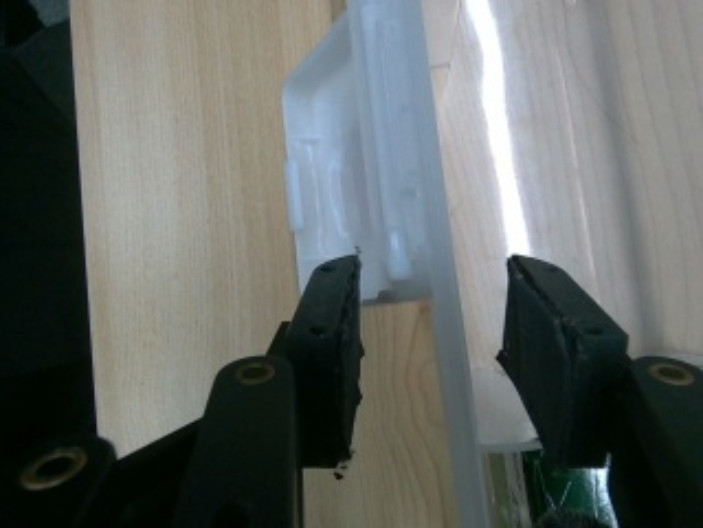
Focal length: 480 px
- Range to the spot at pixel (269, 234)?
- It's 191 mm away.
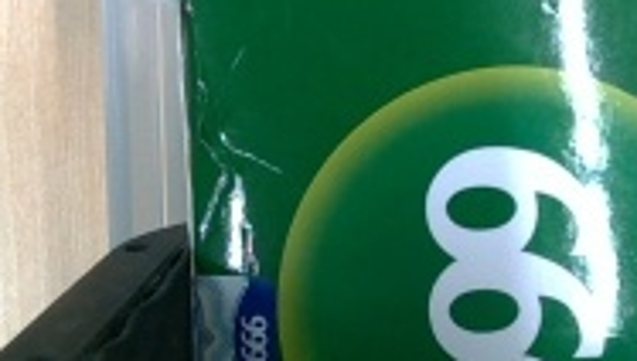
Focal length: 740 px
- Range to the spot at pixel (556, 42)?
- It's 75 mm away.
